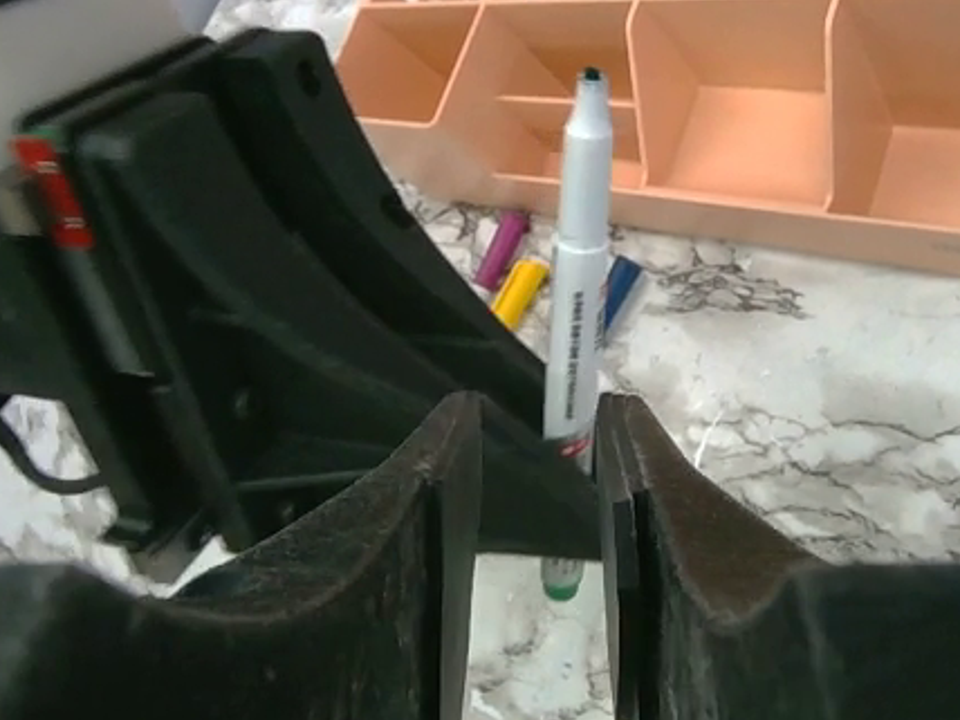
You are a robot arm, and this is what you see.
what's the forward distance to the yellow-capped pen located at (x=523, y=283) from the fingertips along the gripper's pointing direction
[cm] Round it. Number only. 19
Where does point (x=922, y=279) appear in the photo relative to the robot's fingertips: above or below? Above.
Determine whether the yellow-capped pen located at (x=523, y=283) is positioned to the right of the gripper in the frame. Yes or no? No.
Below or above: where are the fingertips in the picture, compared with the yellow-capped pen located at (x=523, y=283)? Below.
